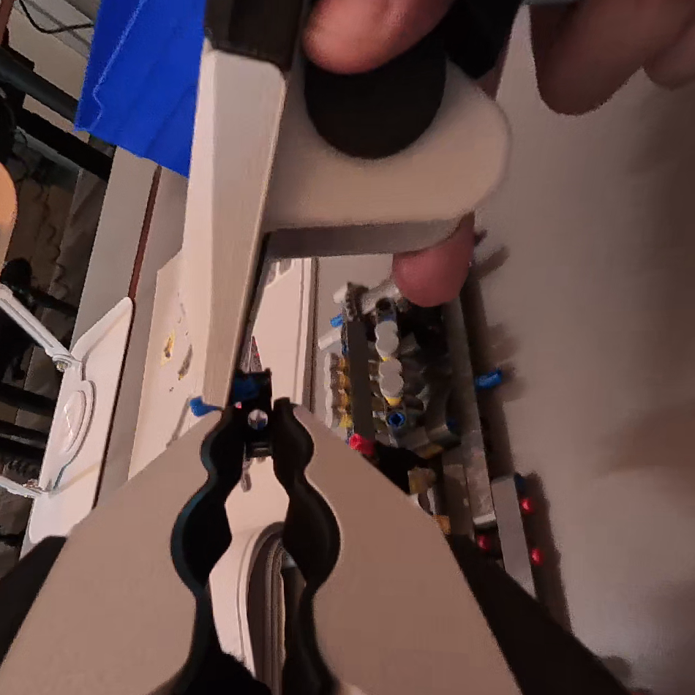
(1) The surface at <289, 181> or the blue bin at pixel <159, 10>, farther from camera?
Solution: The blue bin at pixel <159, 10> is farther.
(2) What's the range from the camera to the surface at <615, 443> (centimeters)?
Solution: Its depth is about 17.8 centimetres.
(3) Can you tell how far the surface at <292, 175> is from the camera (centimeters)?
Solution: Estimated at 12.4 centimetres.
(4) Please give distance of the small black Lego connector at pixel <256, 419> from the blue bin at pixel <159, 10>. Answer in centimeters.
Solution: About 34.0 centimetres.
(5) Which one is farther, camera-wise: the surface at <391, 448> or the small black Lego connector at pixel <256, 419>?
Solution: I'd go with the surface at <391, 448>.
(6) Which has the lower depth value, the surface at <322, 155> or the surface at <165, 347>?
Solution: Should be the surface at <322, 155>.
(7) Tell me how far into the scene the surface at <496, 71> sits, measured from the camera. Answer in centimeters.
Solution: Its depth is about 16.3 centimetres.
